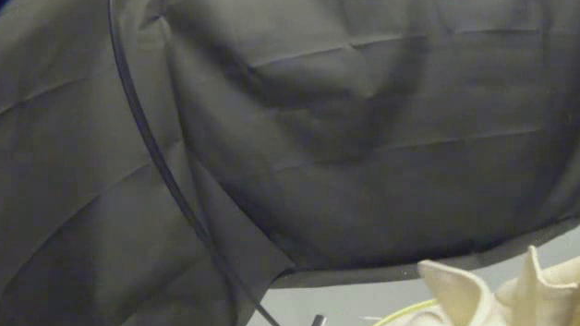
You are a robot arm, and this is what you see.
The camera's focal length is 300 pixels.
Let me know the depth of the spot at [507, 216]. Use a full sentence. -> The spot at [507, 216] has a depth from the camera of 763 millimetres.
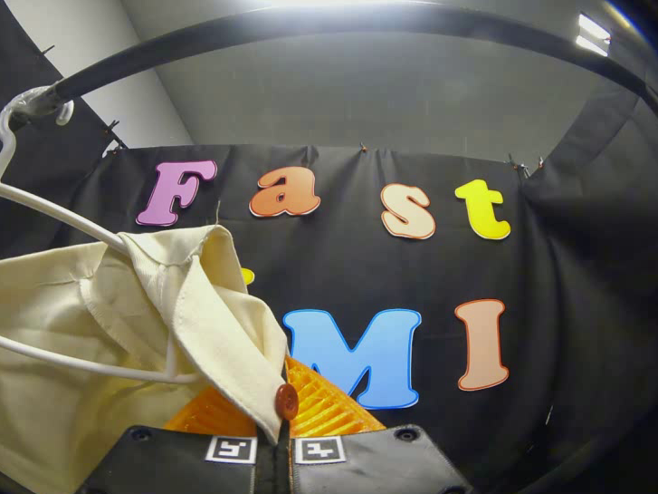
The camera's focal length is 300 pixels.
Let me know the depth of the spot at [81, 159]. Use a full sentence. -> The spot at [81, 159] has a depth from the camera of 783 millimetres.
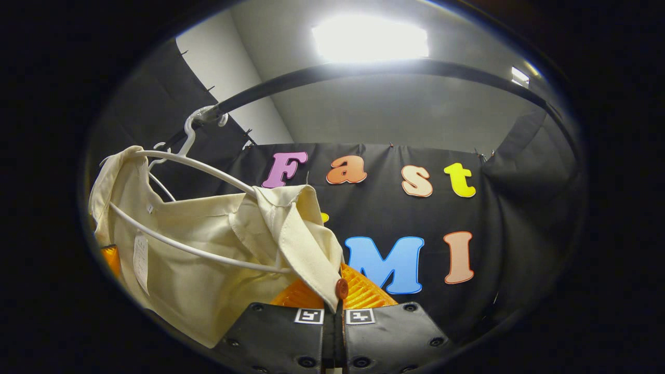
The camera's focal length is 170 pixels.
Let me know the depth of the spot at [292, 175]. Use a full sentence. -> The spot at [292, 175] has a depth from the camera of 935 millimetres.
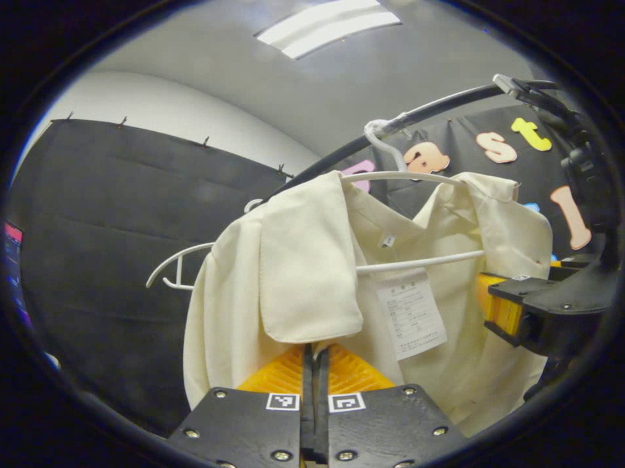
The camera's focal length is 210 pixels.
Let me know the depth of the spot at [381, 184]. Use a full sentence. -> The spot at [381, 184] has a depth from the camera of 993 millimetres.
